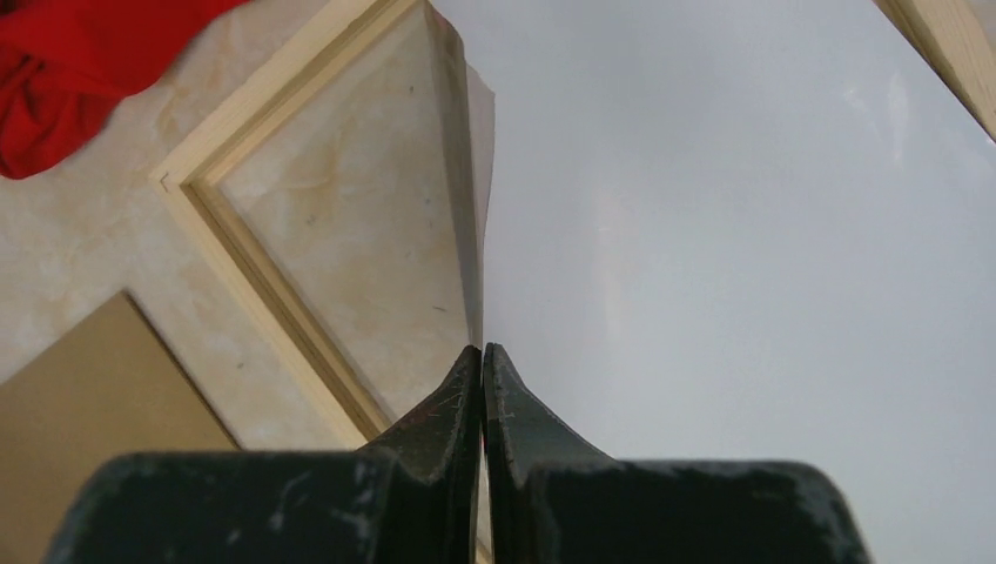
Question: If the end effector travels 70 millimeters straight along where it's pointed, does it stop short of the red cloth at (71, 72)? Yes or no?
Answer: Yes

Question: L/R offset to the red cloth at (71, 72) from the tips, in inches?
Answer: 7.7 inches to the left

